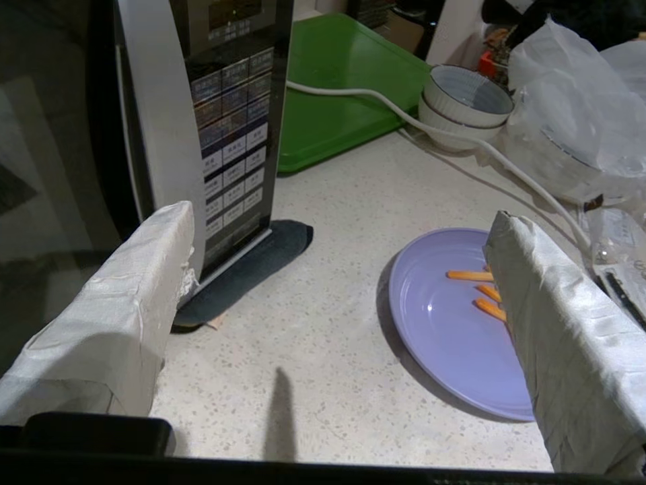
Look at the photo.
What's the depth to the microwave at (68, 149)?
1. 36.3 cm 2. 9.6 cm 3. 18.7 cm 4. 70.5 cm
3
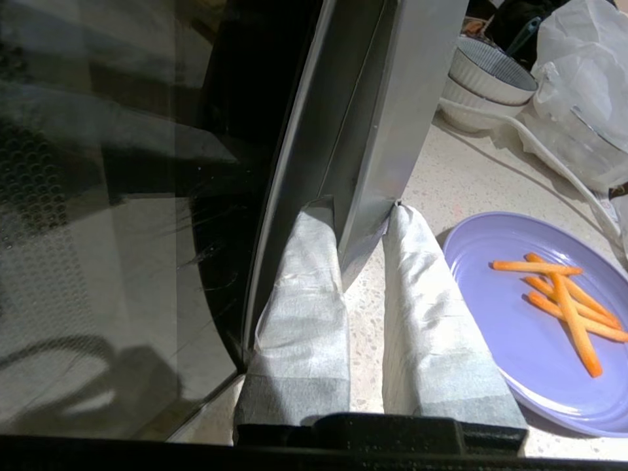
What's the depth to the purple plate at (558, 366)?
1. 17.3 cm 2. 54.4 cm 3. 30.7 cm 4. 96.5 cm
3
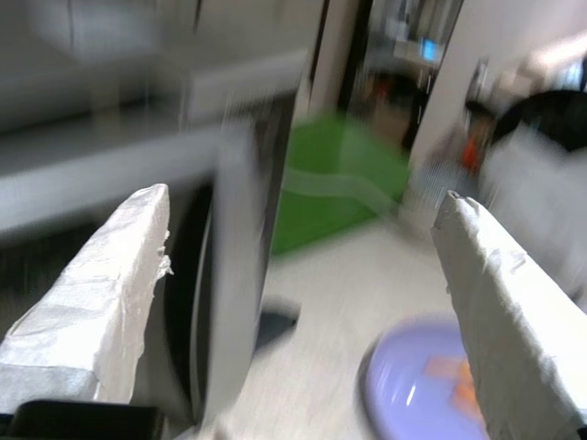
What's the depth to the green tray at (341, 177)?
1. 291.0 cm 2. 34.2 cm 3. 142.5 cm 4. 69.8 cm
4
